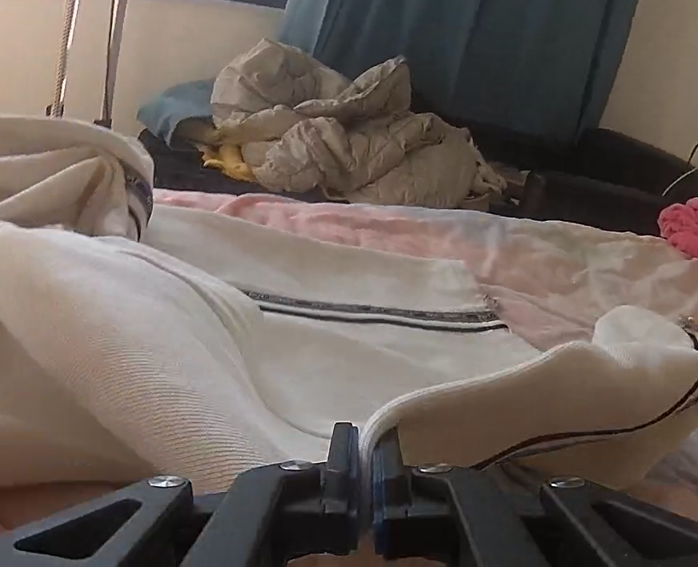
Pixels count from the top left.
Q: How far away does the point at (302,182) sit from the point where this was shot?
A: Its depth is about 1.29 meters.
Q: What's the range from the camera to the point at (636,6)?
A: Depth: 1.91 meters.
Q: How distant is the point at (432,28) from the point at (310,275)?
A: roughly 1.48 meters
Q: Next, the distance between the point at (90,86) and the point at (307,262).
A: My estimate is 1.30 meters.
